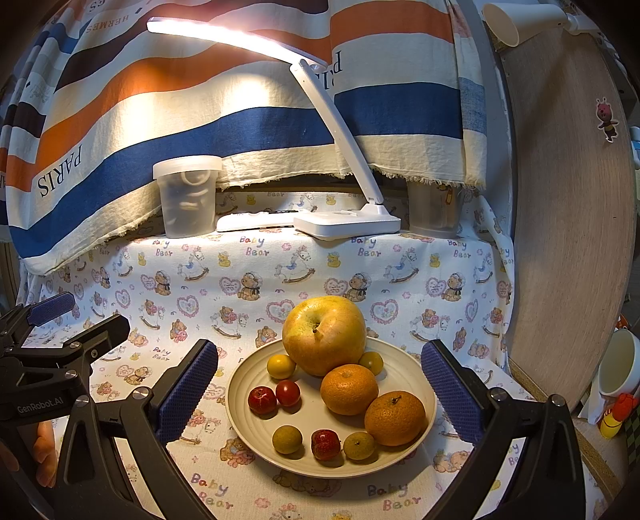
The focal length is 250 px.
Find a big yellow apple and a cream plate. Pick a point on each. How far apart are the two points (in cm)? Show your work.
Big yellow apple: pixel (323, 331), depth ≈ 21.8 cm
Cream plate: pixel (403, 373), depth ≈ 23.9 cm
Gap in the image plane ≈ 10.4 cm
Depth gap = 23.9 - 21.8 = 2.1 cm
Straight-line distance = sqrt(gap in the image plane^2 + depth gap^2) = sqrt(10.4^2 + 2.1^2) = 10.6 cm
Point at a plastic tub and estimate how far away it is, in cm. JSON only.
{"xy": [185, 179], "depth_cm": 26.6}
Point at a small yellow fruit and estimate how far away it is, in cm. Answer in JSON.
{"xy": [281, 367], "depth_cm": 23.7}
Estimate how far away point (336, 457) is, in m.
0.15
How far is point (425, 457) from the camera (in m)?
0.14
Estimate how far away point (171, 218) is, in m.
0.28
